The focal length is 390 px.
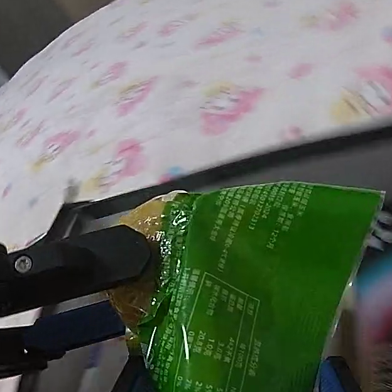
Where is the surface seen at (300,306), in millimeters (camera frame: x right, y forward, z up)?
(30, 105, -31)

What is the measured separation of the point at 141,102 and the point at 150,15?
43.6 cm

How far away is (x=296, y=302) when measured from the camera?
105 mm

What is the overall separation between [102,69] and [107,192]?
41.9 centimetres

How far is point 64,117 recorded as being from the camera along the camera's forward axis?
2.269 feet

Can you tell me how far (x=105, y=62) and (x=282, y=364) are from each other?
31.46 inches

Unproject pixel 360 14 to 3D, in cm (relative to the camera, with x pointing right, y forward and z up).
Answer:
(20.7, 44.2, 25.0)

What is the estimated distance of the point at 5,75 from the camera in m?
2.762

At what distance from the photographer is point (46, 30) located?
2.471 m

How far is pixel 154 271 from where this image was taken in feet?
0.373

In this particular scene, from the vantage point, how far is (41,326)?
0.166 metres

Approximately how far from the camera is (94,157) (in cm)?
53.0

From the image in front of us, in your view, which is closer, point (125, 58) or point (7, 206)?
point (7, 206)

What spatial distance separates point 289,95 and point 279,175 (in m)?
0.207

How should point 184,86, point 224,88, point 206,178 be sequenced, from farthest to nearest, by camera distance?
point 184,86, point 224,88, point 206,178

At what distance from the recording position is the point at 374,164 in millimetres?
213

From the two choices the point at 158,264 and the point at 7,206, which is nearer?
the point at 158,264

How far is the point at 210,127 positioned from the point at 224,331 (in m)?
0.363

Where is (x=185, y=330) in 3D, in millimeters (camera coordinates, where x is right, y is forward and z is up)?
(-3, 99, -36)

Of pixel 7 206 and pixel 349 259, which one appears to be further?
pixel 7 206

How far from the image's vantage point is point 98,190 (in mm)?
473

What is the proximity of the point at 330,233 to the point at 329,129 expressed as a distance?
0.857 ft

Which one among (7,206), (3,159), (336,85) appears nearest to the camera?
(336,85)
